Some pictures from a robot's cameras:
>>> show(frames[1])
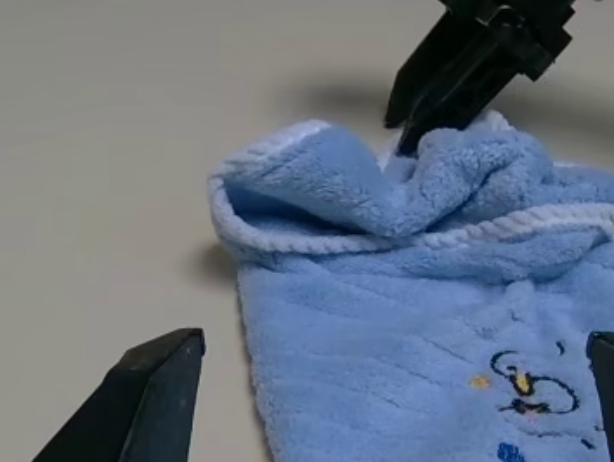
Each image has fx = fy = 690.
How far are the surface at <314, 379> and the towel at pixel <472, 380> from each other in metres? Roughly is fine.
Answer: Approx. 0.06 m.
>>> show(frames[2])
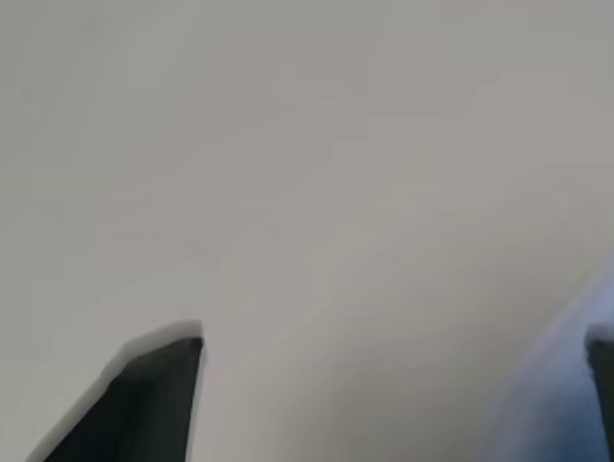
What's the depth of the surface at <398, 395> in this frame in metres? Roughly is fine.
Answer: Approx. 0.22 m.
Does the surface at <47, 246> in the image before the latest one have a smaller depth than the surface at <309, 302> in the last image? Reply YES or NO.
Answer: NO.
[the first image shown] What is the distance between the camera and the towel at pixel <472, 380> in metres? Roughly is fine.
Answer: Approx. 0.23 m.
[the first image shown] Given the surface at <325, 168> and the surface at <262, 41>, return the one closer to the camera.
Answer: The surface at <325, 168>.
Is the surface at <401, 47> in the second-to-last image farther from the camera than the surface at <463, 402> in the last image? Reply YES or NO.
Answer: YES.
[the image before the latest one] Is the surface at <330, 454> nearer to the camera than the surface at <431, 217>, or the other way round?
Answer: The surface at <330, 454>.
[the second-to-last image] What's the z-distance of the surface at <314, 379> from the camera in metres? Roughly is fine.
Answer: Approx. 0.23 m.
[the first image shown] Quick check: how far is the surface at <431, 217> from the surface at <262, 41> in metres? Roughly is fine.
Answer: Approx. 0.26 m.
